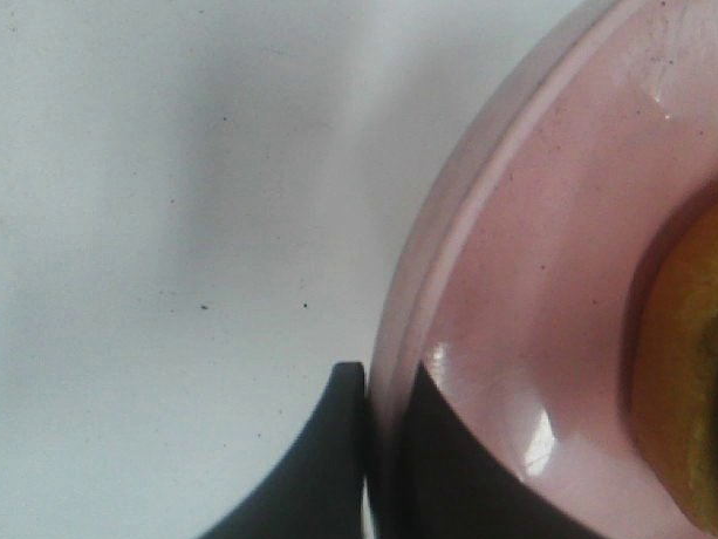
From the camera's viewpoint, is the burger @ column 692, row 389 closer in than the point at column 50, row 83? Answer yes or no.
Yes
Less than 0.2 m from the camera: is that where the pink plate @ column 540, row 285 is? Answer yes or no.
Yes
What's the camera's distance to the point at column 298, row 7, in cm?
17.5 cm
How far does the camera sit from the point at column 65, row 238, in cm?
16.2 cm
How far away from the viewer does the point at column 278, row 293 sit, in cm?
19.7 cm
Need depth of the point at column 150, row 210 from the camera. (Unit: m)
0.170 m
